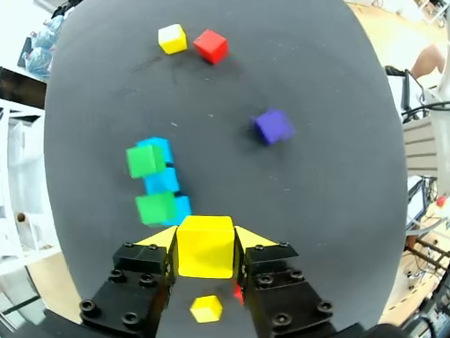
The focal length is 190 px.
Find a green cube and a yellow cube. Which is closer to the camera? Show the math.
Green cube: at (156, 207), depth ≈ 18.1 cm
Yellow cube: at (172, 37), depth ≈ 21.6 cm
Depths: 18.1 < 21.6
Closer to the camera: green cube
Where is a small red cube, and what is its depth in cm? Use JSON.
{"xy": [211, 46], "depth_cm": 20.3}
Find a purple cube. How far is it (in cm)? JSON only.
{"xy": [275, 126], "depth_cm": 18.6}
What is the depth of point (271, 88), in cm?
21.7
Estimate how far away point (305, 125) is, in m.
0.21
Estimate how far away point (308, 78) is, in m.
0.21
